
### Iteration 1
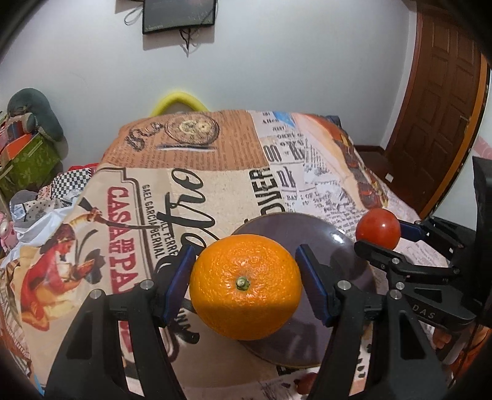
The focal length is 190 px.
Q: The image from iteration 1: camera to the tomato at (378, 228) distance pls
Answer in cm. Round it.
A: 14 cm, roughly.

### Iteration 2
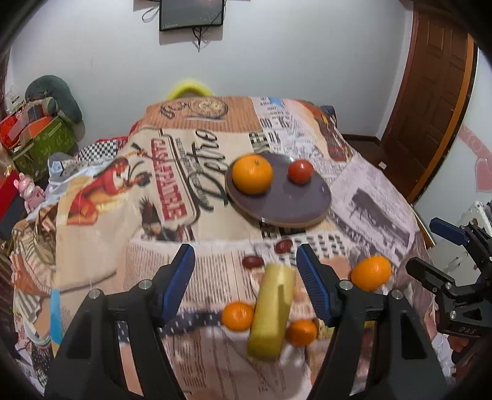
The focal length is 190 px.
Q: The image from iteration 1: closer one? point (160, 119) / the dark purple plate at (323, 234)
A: Should be the dark purple plate at (323, 234).

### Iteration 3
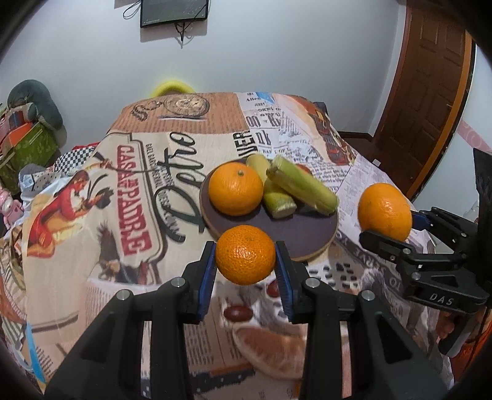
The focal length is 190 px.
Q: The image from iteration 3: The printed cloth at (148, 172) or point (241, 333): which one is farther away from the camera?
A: The printed cloth at (148, 172) is the farther one.
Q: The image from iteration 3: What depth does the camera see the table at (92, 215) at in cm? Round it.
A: I'd say 20 cm.

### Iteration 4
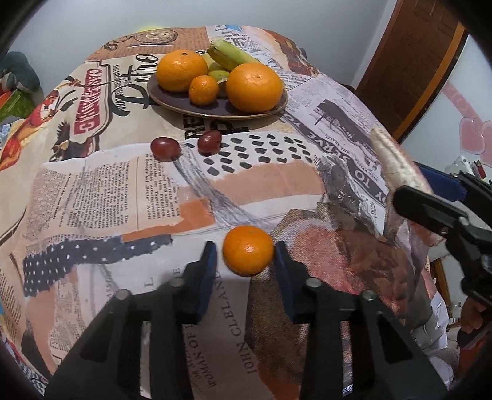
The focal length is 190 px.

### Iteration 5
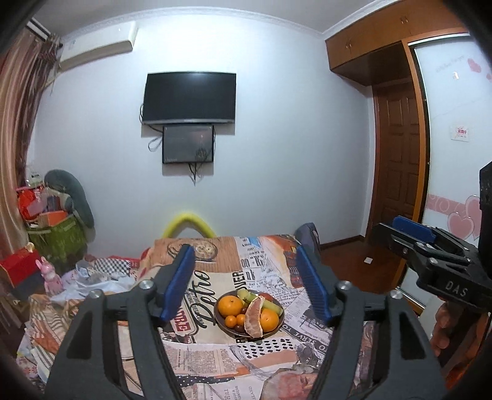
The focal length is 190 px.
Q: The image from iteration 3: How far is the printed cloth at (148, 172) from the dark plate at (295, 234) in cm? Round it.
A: Roughly 26 cm in a straight line.
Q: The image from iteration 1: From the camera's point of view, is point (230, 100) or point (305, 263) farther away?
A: I think point (230, 100).
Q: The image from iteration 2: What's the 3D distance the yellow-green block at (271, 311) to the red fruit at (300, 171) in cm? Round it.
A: It's about 25 cm.
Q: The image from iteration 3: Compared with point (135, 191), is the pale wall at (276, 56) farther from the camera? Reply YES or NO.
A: YES
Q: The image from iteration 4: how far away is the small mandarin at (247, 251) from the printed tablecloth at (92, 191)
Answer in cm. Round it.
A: Just about 15 cm.
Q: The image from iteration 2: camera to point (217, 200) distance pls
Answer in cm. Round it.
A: About 30 cm.
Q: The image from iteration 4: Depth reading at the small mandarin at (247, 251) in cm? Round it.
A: Somewhere near 11 cm.
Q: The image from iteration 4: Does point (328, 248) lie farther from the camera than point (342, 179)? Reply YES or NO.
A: NO
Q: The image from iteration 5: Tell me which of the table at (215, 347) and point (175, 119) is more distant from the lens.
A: Point (175, 119), I'd say.
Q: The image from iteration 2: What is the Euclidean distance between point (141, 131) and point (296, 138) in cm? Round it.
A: About 40 cm apart.
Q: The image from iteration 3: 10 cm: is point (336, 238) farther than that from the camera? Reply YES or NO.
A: YES
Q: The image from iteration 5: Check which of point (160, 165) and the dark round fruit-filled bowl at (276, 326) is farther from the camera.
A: I'd go with point (160, 165).
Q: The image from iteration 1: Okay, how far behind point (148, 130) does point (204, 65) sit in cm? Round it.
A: By about 52 cm.
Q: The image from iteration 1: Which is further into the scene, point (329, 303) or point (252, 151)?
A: It's point (252, 151).
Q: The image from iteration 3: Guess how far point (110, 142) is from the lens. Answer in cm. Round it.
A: That's 30 cm.
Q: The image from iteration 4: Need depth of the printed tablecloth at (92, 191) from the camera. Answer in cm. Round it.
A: I'd estimate 13 cm.
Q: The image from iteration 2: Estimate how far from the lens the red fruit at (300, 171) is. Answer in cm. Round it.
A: I'd say 33 cm.
